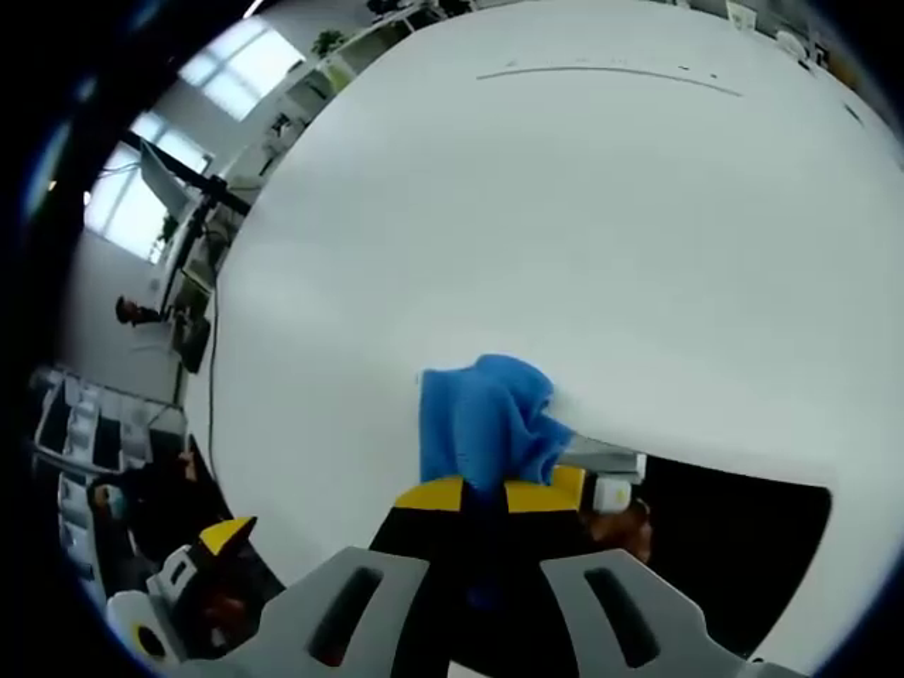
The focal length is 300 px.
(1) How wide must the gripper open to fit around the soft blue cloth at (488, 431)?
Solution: approx. 2.2 in
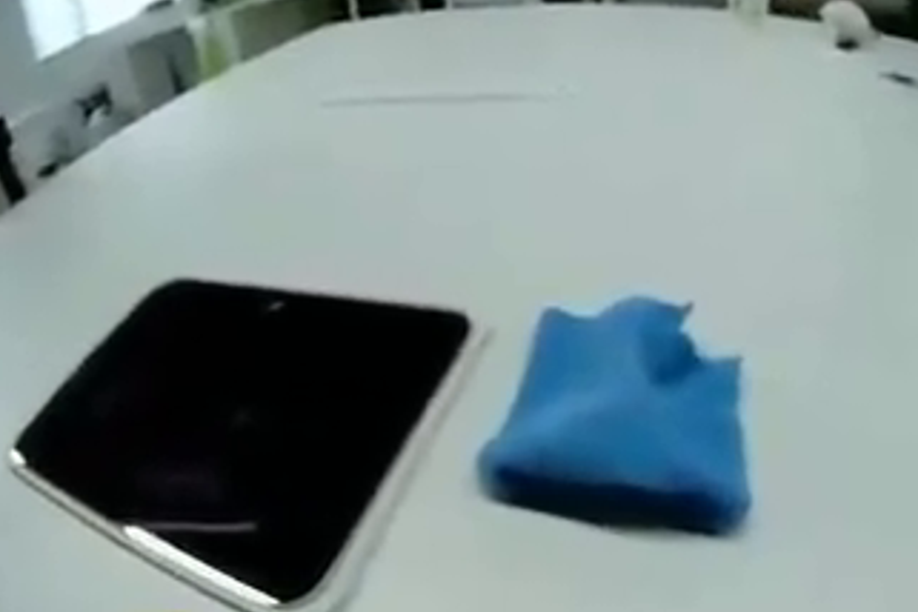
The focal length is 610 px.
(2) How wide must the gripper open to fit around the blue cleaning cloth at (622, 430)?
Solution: approx. 3.3 in
